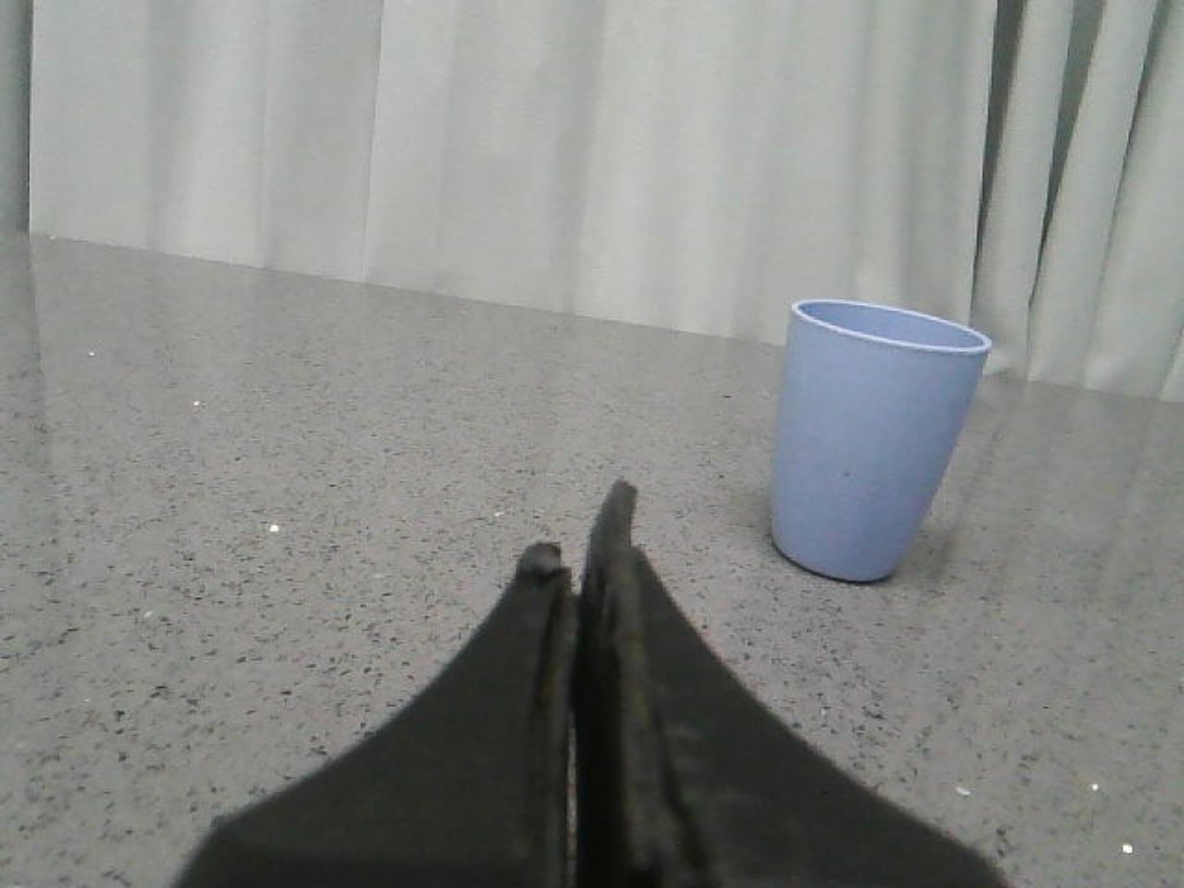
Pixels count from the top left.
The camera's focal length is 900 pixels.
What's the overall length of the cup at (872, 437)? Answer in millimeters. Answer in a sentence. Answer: The real-world length of the cup at (872, 437) comes to approximately 123 millimeters.
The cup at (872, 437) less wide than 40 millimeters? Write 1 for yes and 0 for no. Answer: 0
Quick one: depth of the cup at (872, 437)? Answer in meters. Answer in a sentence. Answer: The camera sees the cup at (872, 437) at a depth of 0.348 meters.
